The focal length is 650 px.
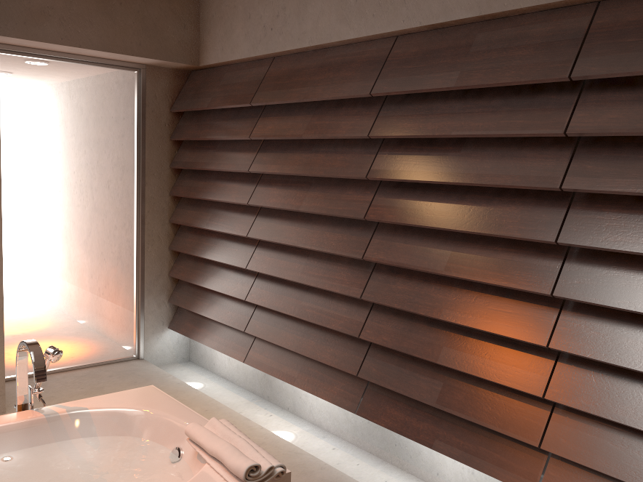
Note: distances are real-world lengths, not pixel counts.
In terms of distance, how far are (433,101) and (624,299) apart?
1.15 meters

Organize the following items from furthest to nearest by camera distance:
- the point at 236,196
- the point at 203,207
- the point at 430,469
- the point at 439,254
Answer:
the point at 203,207, the point at 236,196, the point at 430,469, the point at 439,254

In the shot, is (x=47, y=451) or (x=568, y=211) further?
(x=568, y=211)

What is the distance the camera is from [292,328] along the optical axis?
3.56 meters

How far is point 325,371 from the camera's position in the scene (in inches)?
133

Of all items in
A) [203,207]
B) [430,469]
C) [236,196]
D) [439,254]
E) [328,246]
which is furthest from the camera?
[203,207]

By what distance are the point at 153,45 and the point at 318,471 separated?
2724 mm

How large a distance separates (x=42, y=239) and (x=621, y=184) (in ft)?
10.9

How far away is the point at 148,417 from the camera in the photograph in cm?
227

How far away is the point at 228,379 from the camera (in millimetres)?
4336

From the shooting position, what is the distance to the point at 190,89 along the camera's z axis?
14.3 ft

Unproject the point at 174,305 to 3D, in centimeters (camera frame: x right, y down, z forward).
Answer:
(-105, 46, 462)

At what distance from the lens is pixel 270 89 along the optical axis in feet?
11.8

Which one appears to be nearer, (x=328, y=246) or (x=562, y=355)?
(x=562, y=355)

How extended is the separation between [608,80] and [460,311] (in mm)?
1032

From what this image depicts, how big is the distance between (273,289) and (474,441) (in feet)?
4.89

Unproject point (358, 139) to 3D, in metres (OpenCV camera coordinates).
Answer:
(0.18, -0.50, 3.15)

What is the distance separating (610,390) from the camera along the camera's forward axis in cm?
217

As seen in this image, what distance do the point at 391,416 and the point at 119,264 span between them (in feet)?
7.49

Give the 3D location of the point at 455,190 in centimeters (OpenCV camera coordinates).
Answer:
(56, -21, 269)

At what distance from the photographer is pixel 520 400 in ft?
8.10

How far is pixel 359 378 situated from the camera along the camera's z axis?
3.19m

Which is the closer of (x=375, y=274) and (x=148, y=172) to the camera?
(x=375, y=274)
